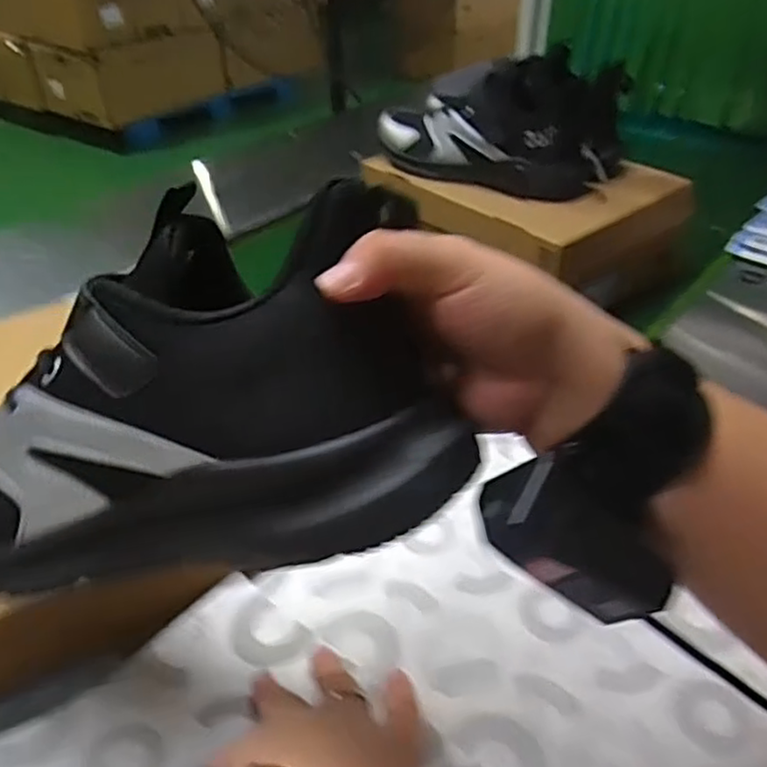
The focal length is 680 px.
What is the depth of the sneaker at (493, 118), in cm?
76.4
